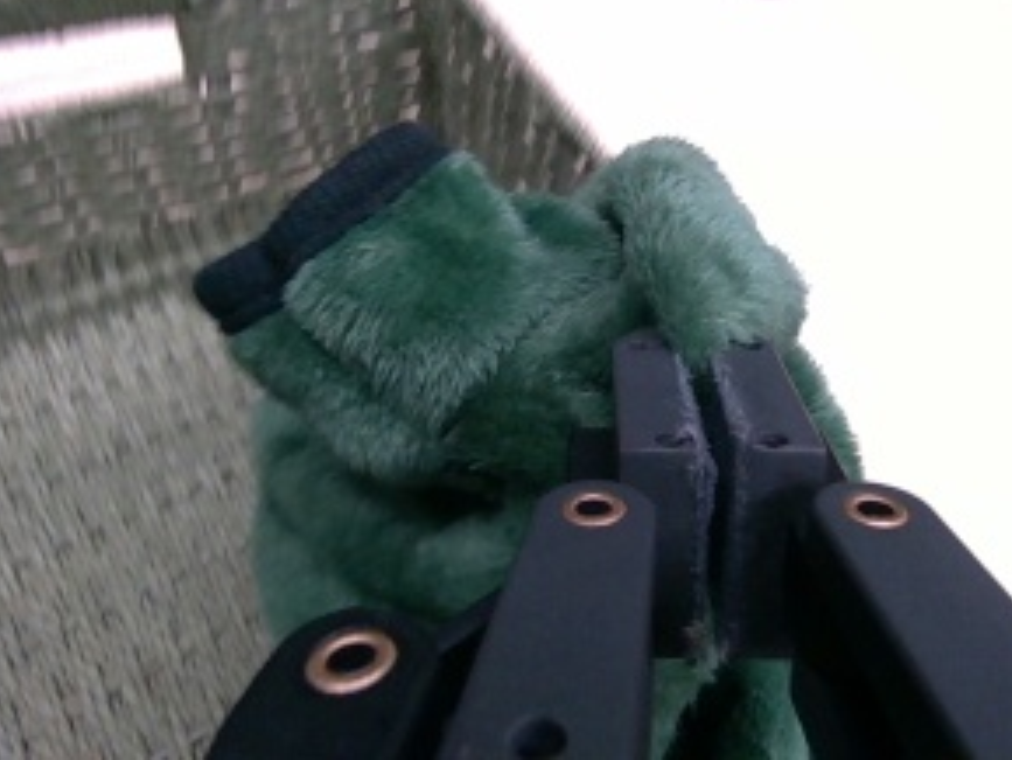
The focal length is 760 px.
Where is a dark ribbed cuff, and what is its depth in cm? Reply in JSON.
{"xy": [313, 225], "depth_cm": 12.3}
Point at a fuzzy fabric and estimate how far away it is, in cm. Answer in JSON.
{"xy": [579, 341], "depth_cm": 12.4}
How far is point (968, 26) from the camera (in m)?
0.546
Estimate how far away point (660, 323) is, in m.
0.120
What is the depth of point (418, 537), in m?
0.124
